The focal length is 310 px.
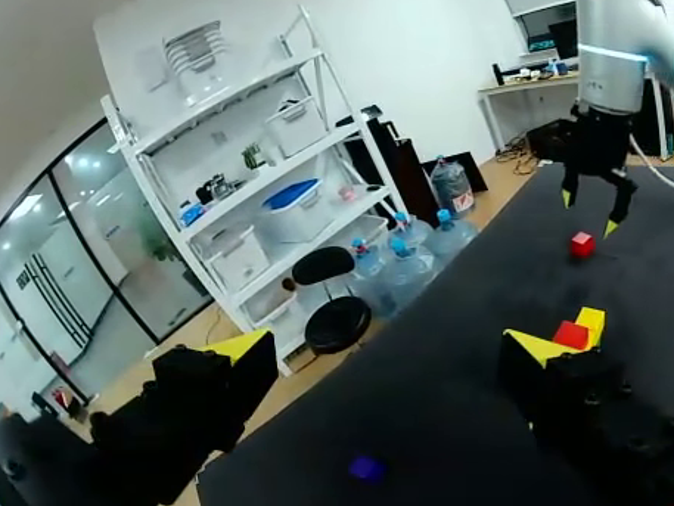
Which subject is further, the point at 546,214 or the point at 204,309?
the point at 204,309

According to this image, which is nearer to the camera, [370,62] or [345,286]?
[345,286]

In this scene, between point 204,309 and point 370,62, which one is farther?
point 204,309

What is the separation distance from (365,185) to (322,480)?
1749 millimetres

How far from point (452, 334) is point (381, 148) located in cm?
177.2

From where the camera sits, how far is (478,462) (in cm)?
28.0

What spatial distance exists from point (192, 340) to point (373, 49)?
294.5 centimetres

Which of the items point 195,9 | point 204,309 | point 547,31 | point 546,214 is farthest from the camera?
point 204,309

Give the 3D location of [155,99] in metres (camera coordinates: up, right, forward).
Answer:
(0.858, -1.132, 1.467)

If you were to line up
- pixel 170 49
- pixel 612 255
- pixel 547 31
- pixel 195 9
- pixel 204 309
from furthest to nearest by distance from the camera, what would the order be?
pixel 204 309 > pixel 547 31 > pixel 195 9 > pixel 170 49 > pixel 612 255

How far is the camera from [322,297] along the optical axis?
164.5cm

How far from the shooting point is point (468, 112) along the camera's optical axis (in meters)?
2.375

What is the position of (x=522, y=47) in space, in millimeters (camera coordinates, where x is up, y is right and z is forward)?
(2213, 1948, 2368)

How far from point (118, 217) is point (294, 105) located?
7.693 feet

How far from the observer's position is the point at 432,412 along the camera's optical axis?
37.6cm

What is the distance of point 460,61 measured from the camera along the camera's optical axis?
218.9cm

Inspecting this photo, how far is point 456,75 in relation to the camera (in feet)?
7.284

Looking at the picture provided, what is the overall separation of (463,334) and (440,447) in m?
0.195

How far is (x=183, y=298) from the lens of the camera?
3.120m

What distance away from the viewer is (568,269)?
42.4cm

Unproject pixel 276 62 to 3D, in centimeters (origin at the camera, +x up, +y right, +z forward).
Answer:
(119.6, -43.5, 170.5)

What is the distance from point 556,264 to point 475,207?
1.840 meters

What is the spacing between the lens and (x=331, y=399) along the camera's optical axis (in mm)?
487
